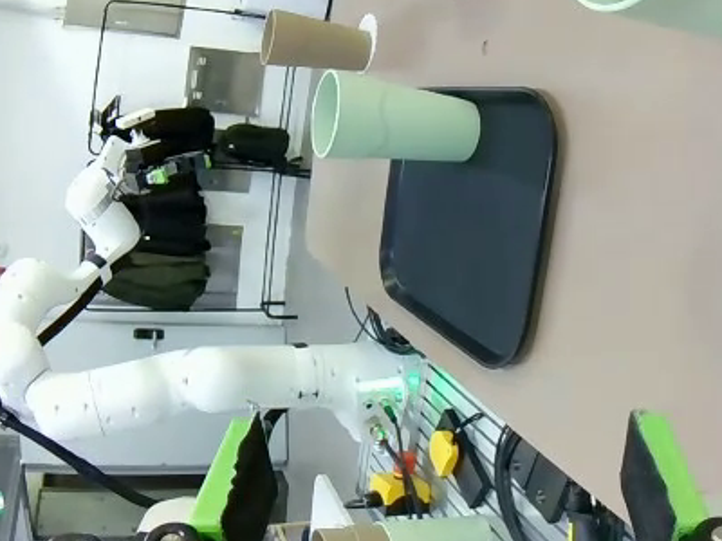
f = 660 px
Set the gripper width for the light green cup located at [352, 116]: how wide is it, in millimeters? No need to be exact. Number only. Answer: 69
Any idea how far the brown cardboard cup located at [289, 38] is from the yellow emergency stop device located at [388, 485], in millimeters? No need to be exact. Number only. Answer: 716
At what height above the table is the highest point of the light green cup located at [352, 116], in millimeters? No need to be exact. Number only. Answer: 158
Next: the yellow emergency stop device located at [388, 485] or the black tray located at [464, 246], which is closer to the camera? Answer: black tray
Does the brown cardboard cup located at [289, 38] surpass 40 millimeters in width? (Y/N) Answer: Y.
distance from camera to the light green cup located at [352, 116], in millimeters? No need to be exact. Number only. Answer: 593
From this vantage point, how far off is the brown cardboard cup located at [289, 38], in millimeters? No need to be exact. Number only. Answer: 900
